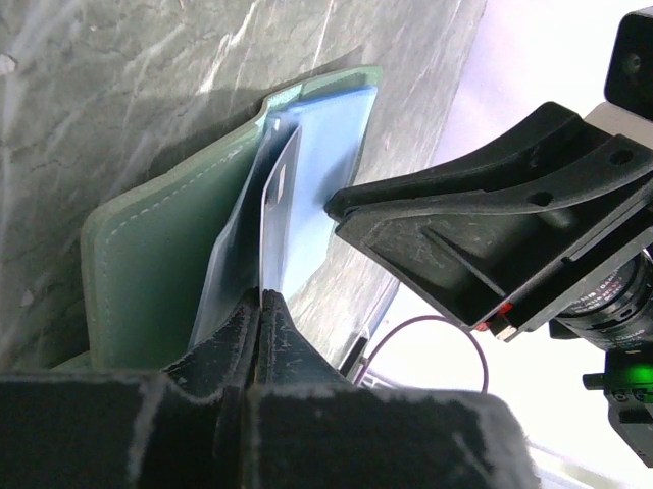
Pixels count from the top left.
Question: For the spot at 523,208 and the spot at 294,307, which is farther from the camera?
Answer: spot at 294,307

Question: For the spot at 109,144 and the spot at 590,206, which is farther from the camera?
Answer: spot at 590,206

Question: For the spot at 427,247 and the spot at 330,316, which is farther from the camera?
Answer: spot at 330,316

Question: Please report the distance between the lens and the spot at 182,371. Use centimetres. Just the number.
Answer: 8

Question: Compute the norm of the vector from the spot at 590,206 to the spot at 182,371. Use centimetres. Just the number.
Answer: 18

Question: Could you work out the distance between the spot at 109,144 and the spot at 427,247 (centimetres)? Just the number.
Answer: 14

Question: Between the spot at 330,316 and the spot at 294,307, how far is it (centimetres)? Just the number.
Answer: 11

